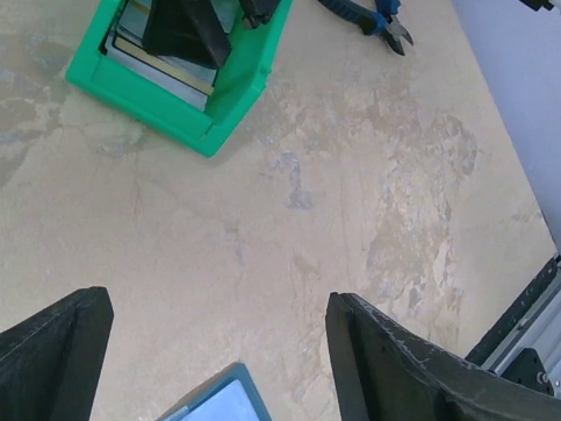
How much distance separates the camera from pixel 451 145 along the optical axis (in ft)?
1.978

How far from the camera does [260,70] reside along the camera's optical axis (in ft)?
1.178

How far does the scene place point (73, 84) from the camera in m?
0.339

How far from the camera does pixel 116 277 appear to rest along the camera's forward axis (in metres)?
0.358

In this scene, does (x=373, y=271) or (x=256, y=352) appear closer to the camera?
(x=256, y=352)

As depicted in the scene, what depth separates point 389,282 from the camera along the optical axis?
0.514 metres

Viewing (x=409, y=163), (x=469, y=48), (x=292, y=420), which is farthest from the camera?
(x=469, y=48)

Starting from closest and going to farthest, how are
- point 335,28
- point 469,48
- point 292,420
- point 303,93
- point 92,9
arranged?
point 92,9 → point 292,420 → point 303,93 → point 335,28 → point 469,48

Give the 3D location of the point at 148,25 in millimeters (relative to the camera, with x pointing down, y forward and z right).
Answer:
(-131, 349, -94)

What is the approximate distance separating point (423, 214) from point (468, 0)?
0.317 metres

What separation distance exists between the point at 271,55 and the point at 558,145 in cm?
49.0

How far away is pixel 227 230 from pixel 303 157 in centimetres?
11.1

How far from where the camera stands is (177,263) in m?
0.386

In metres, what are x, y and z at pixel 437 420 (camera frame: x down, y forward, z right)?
(0.029, 0.071, 0.022)

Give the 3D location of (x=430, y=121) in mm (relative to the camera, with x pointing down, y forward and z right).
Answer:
(-101, 588, 170)

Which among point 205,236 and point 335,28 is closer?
point 205,236

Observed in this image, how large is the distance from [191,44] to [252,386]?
0.266 metres

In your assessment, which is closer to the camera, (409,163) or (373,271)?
(373,271)

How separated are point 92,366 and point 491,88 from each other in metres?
0.697

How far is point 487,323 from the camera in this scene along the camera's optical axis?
23.32 inches

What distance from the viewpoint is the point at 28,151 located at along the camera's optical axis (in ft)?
1.101

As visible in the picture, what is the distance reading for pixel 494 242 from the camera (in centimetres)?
62.2

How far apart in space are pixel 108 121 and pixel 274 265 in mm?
182
